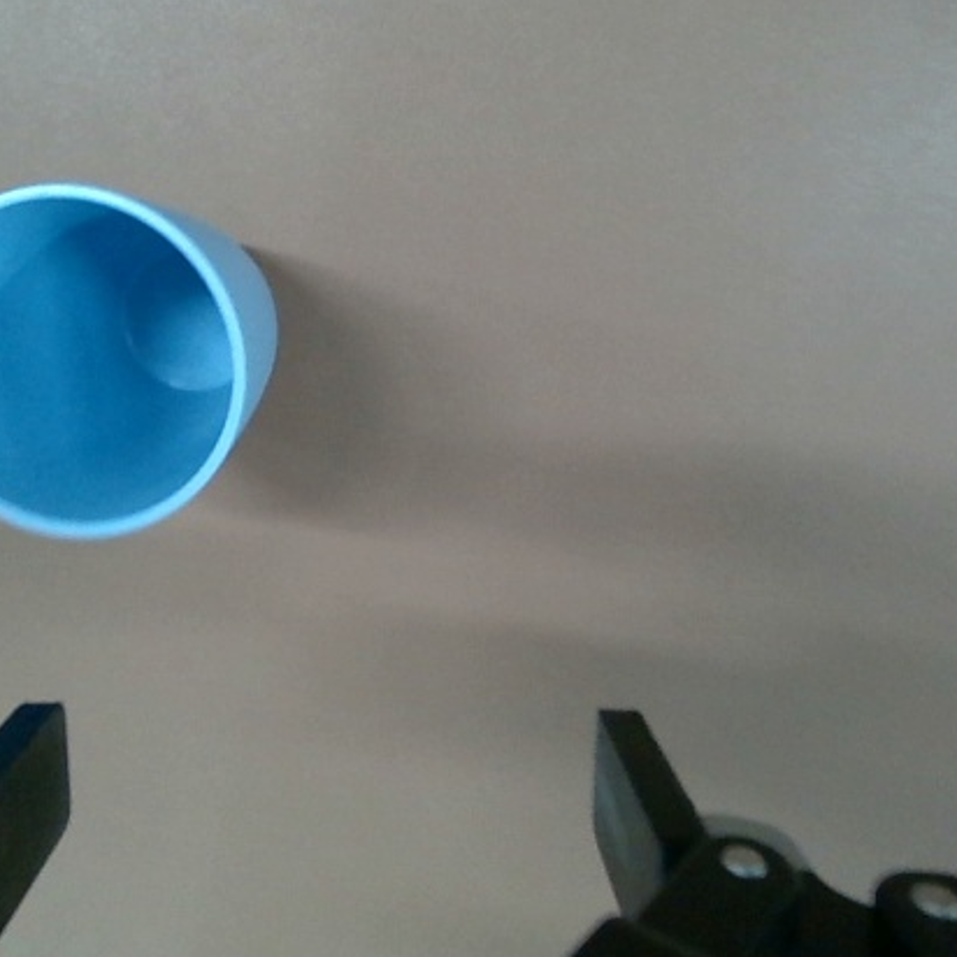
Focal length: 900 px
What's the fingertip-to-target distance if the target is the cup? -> approx. 165 mm
